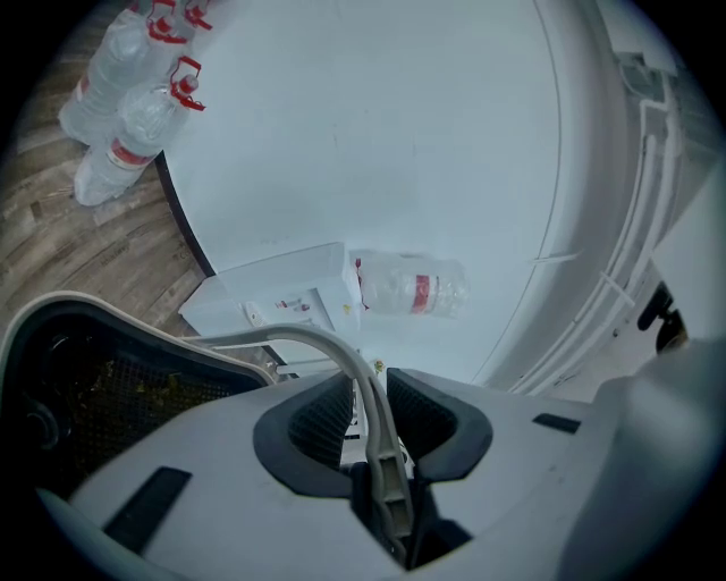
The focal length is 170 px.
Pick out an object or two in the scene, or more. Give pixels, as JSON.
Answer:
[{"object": "handle", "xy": [340, 346]}]

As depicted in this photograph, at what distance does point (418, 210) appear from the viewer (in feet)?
2.321

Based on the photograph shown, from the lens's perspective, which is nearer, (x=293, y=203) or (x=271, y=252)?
(x=293, y=203)

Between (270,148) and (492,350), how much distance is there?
99.73 inches

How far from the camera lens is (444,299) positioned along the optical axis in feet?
2.228

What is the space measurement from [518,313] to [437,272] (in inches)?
52.80

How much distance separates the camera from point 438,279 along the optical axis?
66.9 cm

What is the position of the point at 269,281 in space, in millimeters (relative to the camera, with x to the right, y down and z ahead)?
(-380, -33, 630)

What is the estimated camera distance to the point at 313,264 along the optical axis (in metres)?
0.657

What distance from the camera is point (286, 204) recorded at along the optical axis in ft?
2.089

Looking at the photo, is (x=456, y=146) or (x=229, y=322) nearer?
(x=456, y=146)

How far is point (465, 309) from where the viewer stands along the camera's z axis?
0.720m

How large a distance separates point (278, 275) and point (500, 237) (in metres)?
1.178

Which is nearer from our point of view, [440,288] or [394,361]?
[440,288]

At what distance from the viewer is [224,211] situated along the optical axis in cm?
59.8

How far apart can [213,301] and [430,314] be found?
0.972 m

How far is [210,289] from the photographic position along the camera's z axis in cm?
68.9

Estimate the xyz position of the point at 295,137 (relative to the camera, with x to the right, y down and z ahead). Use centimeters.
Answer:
(-25.9, -57.3, 48.8)
